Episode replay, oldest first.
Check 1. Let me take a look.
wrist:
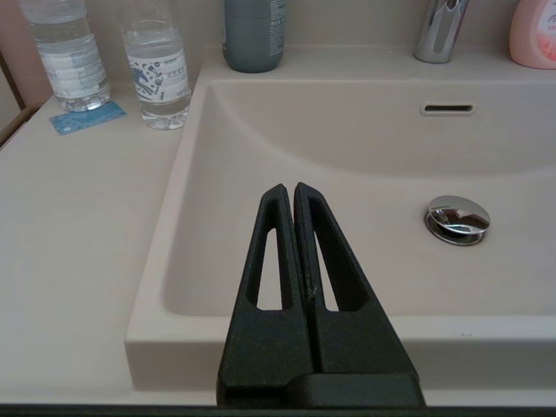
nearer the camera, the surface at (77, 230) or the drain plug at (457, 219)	surface at (77, 230)
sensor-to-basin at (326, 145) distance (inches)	19
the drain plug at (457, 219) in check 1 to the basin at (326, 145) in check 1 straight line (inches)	7
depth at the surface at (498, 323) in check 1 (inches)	8
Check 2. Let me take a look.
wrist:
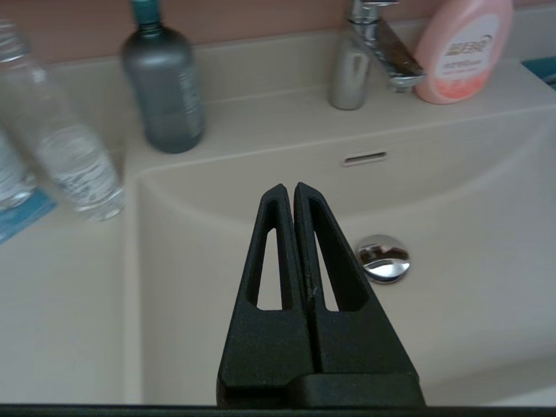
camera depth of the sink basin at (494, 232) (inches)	20
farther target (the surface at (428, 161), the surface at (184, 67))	surface at (428, 161)
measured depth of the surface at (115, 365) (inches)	13
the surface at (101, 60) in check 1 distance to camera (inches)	19
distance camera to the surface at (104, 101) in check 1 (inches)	19
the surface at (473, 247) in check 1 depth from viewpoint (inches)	16
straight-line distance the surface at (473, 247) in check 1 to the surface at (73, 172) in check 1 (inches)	17
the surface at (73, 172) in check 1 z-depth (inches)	15
